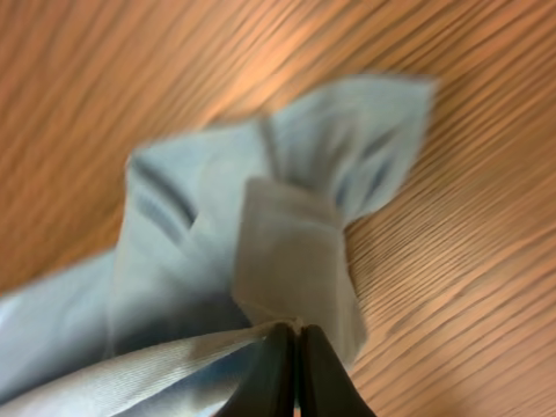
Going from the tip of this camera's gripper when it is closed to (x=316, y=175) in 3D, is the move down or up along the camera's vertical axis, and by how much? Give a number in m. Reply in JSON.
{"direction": "up", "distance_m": 0.052}

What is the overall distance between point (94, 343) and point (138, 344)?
31 millimetres

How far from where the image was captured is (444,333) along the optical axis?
227 mm

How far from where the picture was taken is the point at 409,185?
0.658 ft

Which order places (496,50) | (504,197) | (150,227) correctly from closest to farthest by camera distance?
(496,50) → (504,197) → (150,227)

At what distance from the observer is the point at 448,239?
0.682 ft

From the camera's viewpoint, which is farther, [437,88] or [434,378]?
[434,378]

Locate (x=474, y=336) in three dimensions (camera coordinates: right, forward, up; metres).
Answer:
(0.122, 0.226, -0.079)

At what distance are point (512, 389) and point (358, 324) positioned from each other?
113 millimetres

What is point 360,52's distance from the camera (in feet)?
0.596

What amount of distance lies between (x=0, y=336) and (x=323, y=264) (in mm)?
226

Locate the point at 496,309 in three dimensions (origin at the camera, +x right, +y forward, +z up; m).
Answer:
(0.131, 0.219, -0.061)

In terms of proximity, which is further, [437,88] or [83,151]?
[83,151]

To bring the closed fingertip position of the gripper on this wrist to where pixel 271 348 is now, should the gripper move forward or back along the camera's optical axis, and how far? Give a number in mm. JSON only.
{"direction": "back", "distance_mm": 17}

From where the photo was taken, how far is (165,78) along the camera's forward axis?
196 millimetres

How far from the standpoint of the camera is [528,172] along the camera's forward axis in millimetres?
191

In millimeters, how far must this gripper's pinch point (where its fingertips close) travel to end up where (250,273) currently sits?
127

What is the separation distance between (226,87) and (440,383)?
226 mm

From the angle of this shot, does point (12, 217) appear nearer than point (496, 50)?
No

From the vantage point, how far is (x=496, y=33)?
6.79 inches

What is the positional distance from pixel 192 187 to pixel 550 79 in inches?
7.55

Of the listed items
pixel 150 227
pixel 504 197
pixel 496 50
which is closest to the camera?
pixel 496 50

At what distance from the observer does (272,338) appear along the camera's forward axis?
82 mm

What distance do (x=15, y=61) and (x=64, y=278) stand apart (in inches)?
5.02

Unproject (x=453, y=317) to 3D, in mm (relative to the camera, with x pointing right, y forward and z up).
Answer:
(107, 223, -67)

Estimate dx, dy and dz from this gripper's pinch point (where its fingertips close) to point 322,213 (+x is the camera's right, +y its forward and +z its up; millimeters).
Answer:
(21, 112, 32)

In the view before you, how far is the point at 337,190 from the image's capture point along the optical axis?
205 millimetres
